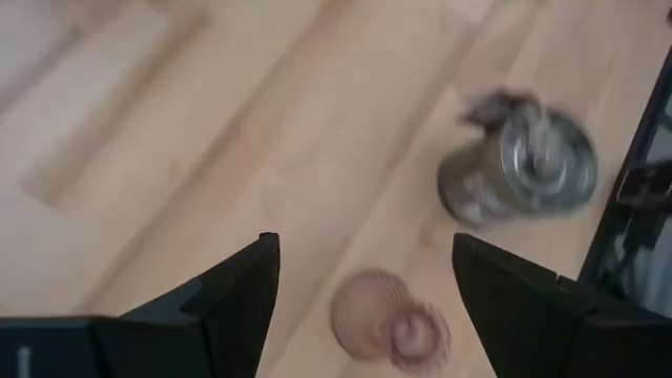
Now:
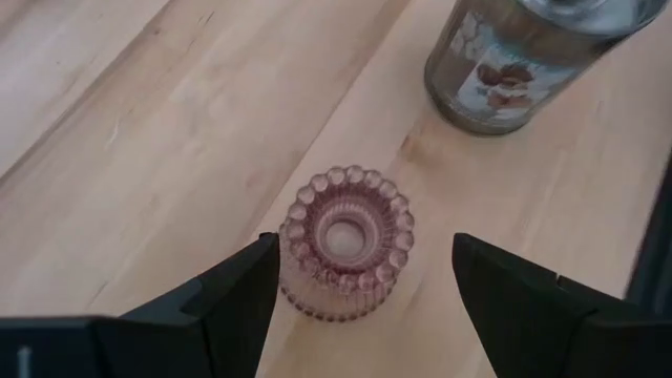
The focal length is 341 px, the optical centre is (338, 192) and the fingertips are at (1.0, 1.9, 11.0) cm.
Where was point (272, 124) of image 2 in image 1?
[327, 215]
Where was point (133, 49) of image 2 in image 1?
[219, 145]
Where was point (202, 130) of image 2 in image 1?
[275, 215]
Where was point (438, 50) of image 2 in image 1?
[450, 175]
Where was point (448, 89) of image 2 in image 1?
[456, 202]
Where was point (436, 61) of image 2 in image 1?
[449, 181]
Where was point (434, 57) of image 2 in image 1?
[446, 175]
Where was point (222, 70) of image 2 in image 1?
[288, 166]
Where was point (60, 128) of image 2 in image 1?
[166, 211]
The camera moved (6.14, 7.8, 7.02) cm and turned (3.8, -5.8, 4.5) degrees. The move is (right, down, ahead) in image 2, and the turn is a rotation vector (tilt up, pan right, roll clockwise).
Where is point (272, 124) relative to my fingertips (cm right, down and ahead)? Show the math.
Match in image 1: (327, 215)
Lens distortion: small
With the camera's turn undone = (327, 215) rotated by (-3.8, 5.8, -4.5) degrees = (364, 237)
Shift in y = 237 − 124 = 113 px
Pixels from centre = 237 − 192 = 45 px
Depth = (focal length × move down − pixels from centre × move ahead) / shift = (341 × 7.8 − 45 × 7.02) / 113 = (2659.8 − 315.9) / 113 = 2343.9 / 113 = 20.7 cm
Right of the camera = (x − centre x) × depth / focal length = (272 − 338) × 20.7 / 341 = -4.0 cm
Down from the camera = (y − centre y) × depth / focal length = (124 − 192) × 20.7 / 341 = -4.1 cm
From the fingertips = (right, down, depth) − fingertips = (-4.0, -4.1, 20.7) − (1.0, 1.9, 11.0) = (-5.0, -6.0, 9.7) cm
If I closed now, would that point be between the fingertips? no
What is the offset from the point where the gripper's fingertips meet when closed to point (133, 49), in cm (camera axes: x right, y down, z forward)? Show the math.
Match in image 1: (219, 145)
Lens distortion: small
With the camera's turn undone = (219, 145) rotated by (-3.8, 5.8, -4.5) degrees = (255, 177)
Shift in y = 177 − 49 = 128 px
Pixels from centre = 177 − 192 = -15 px
Depth = (focal length × move down − pixels from centre × move ahead) / shift = (341 × 7.8 − (-15) × 7.02) / 128 = (2659.8 − (-105.3)) / 128 = 2765.1 / 128 = 21.6 cm
Right of the camera = (x − centre x) × depth / focal length = (133 − 338) × 21.6 / 341 = -13.0 cm
Down from the camera = (y − centre y) × depth / focal length = (49 − 192) × 21.6 / 341 = -9.1 cm
From the fingertips = (right, down, depth) − fingertips = (-13.0, -9.1, 21.6) − (1.0, 1.9, 11.0) = (-14.0, -11.0, 10.6) cm
If I closed now, would that point be between the fingertips? no
